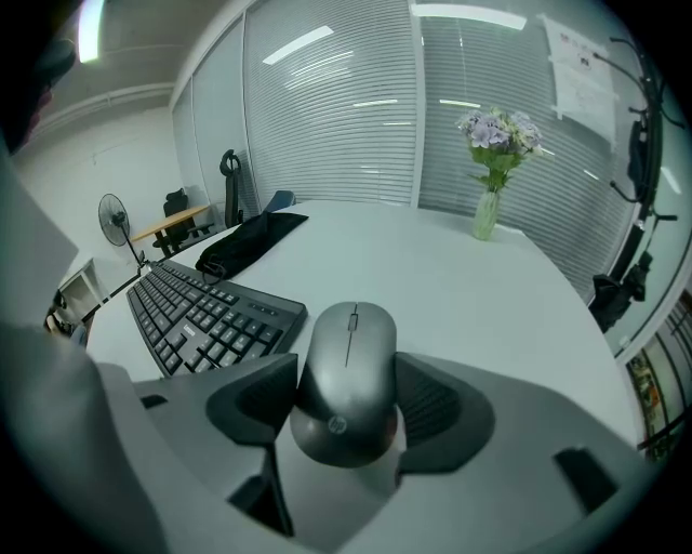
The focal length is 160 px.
(1) What's the camera depth reading for the mouse near (349, 356)? A rough figure will do. Don't use digits.
Solution: Eighty-three millimetres.
(2) The surface at (395, 306) or the surface at (401, 218): which one is nearer the camera?
Solution: The surface at (395, 306).
(3) The surface at (402, 385) and the surface at (261, 307): how much farther off is the second one? A rough figure will do. Don't use digits.
Solution: Eighty-eight millimetres.
